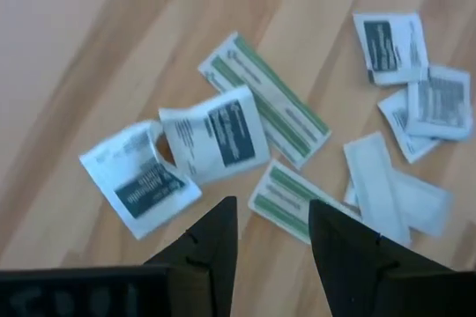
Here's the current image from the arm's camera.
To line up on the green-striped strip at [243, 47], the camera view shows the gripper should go up.
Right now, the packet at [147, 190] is 0.086 meters from the gripper tips.
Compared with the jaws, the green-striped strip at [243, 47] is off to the left.
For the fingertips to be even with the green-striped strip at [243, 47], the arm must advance 0.091 meters.
